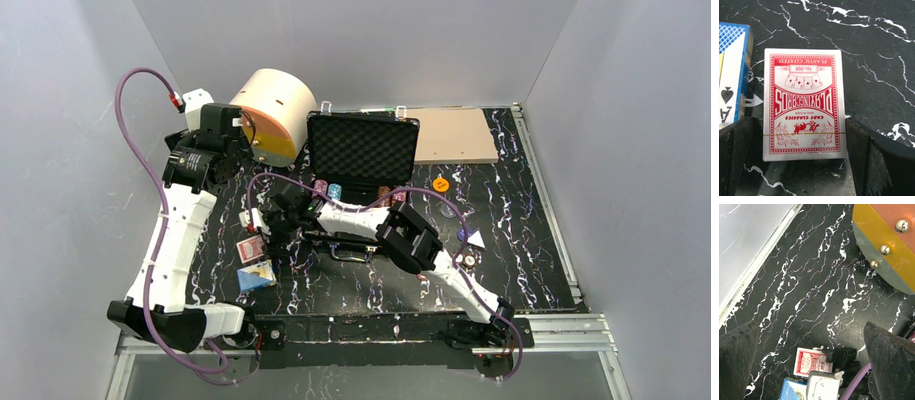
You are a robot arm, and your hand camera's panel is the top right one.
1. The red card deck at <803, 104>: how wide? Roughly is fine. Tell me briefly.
Just about 6 cm.
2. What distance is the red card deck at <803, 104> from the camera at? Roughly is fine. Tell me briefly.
I'd estimate 14 cm.
